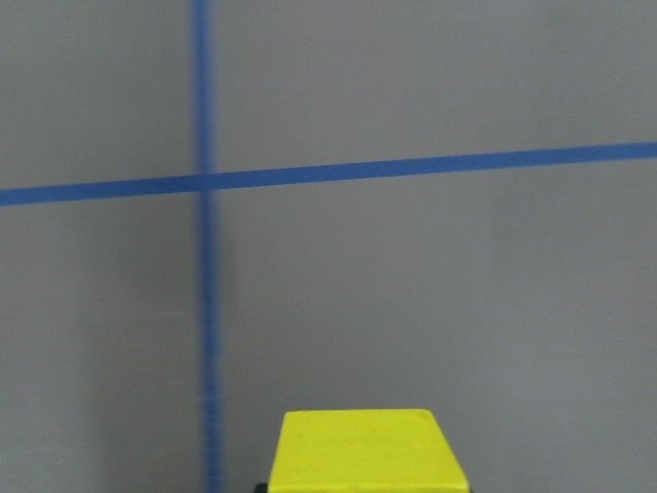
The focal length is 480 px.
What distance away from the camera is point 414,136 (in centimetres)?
28.6

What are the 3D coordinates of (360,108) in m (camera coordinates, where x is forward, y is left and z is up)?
(0.285, -0.019, 0.084)

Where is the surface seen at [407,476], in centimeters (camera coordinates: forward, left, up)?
(11.5, -1.9, -5.5)

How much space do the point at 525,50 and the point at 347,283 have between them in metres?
0.17

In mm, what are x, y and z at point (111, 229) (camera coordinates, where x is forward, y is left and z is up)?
(286, 130, 11)

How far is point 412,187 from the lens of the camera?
11.33 inches

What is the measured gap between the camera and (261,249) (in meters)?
0.29

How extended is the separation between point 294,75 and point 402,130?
7.3cm

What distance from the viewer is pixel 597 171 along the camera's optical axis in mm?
288

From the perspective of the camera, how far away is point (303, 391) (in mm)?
295

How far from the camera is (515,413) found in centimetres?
29.7

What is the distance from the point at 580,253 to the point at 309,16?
0.22m

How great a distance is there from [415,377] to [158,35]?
0.840 feet

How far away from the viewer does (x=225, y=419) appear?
0.967 feet

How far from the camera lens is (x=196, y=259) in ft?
0.95

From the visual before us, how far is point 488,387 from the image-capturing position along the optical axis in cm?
29.6

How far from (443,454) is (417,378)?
0.578 ft

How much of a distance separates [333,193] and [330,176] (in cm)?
1.1
